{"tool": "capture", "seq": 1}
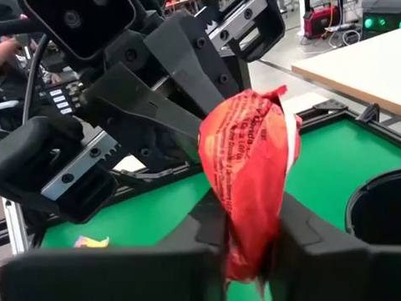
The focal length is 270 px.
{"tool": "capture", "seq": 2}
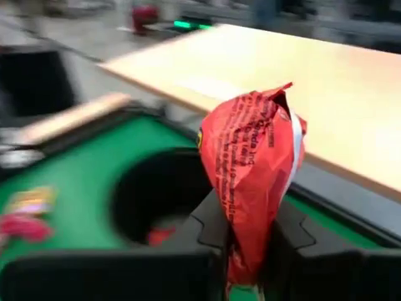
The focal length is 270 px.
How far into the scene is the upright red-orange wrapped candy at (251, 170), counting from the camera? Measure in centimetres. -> 6.7 centimetres.
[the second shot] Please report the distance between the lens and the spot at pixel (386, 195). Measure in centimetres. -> 46.7 centimetres.
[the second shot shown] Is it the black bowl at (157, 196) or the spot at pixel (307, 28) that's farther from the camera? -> The spot at pixel (307, 28).
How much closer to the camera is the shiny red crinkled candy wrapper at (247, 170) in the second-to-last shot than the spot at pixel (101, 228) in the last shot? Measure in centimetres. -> 39.1 centimetres.
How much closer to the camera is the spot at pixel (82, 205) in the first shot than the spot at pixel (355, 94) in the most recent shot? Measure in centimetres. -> 56.6 centimetres.
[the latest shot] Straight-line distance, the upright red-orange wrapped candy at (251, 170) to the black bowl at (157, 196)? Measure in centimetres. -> 37.4 centimetres.
